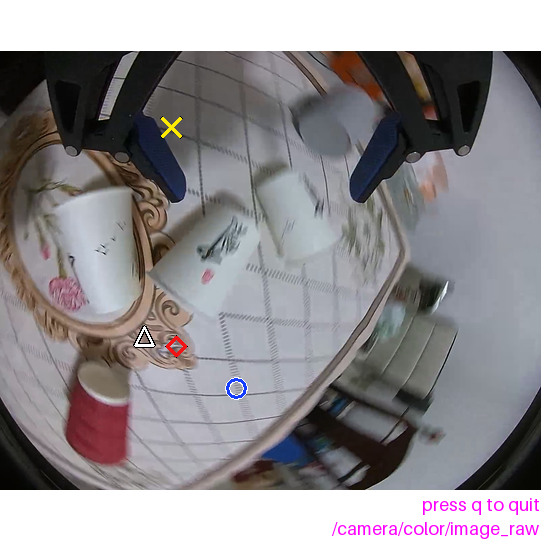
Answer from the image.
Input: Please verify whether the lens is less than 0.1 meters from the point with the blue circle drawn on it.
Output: No
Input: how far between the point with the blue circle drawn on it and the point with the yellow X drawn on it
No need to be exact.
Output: 0.34 meters
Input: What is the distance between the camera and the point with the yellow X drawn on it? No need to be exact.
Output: 0.18 meters
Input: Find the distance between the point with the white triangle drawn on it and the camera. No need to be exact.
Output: 0.19 meters
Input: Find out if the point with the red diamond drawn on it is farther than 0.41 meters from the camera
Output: No
